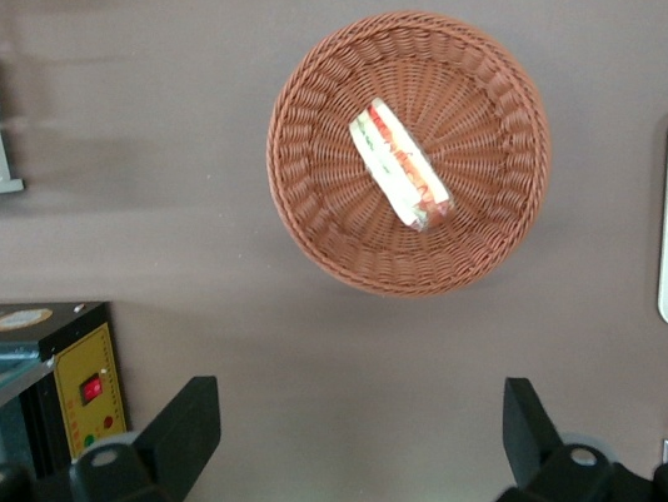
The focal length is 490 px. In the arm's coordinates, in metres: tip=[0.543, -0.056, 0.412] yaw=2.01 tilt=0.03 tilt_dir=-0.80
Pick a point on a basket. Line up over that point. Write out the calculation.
Basket: at (463, 97)
Where the gripper would land: (397, 214)
Error right in the picture ≈ 0.074 m
Error up in the picture ≈ 0.129 m
Picture right, in the arm's axes = (cos(yaw), sin(yaw)) = (cos(2.01), sin(2.01)) = (-0.425, 0.905)
Picture up, in the arm's axes = (-sin(yaw), cos(yaw)) = (-0.905, -0.425)
Move = error right × picture right + error up × picture up = 0.074 × (-0.425, 0.905) + 0.129 × (-0.905, -0.425) = (-0.148, 0.012) m
Goal = tip + move = (0.543, -0.056) + (-0.148, 0.012) = (0.395, -0.044) m
Length of the move = √((-0.148)² + 0.012²) = 0.148 m
Lined up before moving (within 0.02 m)? 0.148 ≥ 0.02, so no
